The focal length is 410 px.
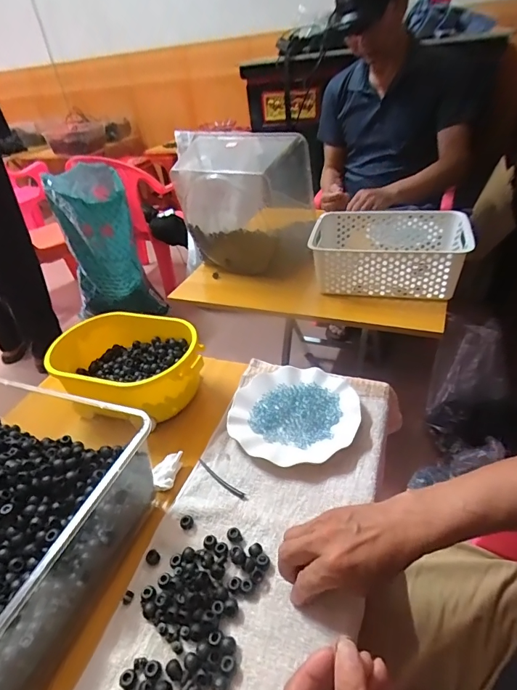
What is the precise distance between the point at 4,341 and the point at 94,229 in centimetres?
62.9

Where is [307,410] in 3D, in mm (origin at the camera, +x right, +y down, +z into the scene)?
(72, 95, 601)

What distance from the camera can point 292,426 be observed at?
586mm

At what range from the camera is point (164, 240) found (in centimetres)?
191.8

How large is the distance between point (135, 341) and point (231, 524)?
0.373 meters

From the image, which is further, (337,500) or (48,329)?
(48,329)

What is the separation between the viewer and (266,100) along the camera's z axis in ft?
5.459

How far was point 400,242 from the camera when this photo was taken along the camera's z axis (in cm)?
98.2

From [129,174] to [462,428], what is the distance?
57.97 inches

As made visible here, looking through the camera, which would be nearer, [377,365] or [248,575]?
[248,575]

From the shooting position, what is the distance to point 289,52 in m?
1.592

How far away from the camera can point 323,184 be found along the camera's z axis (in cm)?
149.9

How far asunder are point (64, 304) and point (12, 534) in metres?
1.761

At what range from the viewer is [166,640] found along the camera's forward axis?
1.304 feet

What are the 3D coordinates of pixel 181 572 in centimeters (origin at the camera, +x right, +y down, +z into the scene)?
(-8.2, 24.2, 43.5)

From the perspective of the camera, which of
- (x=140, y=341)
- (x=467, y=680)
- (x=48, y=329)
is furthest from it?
(x=48, y=329)

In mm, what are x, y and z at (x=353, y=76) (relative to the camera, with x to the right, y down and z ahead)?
(264, -748, 1142)

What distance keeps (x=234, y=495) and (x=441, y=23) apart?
1.795m

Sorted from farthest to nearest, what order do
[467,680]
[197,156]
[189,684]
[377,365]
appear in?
[377,365] > [197,156] > [467,680] > [189,684]

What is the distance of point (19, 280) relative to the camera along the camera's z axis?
4.727 ft

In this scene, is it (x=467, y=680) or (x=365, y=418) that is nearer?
(x=467, y=680)

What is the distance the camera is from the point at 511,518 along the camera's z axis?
1.243 feet

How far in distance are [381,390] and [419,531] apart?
276 mm
